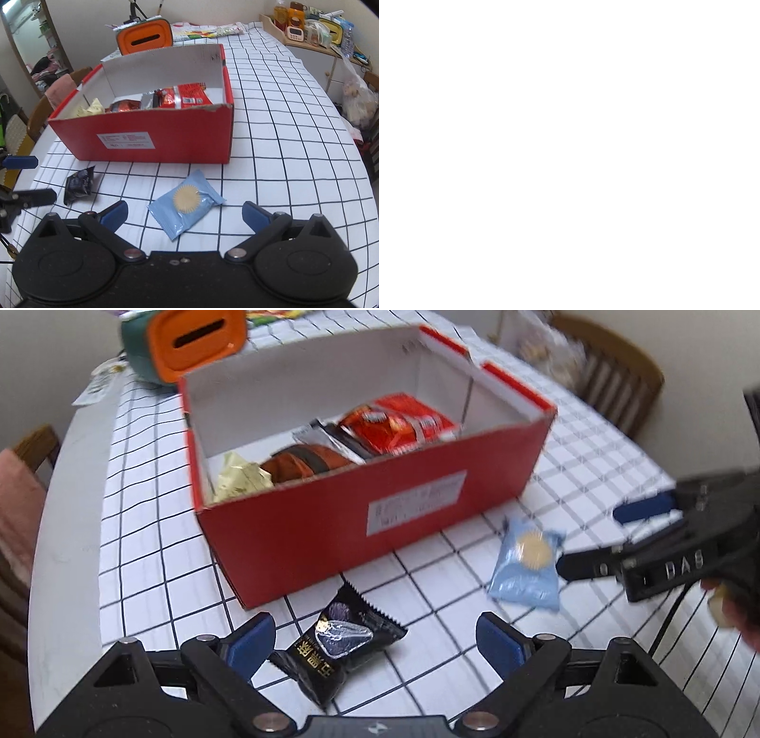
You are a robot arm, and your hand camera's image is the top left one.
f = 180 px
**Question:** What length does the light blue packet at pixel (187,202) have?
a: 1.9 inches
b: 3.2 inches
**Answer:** b

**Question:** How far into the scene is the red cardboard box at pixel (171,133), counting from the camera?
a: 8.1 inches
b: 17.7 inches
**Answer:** a

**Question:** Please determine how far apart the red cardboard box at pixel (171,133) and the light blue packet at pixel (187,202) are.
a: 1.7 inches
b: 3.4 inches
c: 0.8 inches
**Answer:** b

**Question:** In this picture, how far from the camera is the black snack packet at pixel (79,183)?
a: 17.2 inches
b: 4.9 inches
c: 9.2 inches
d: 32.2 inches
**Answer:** c

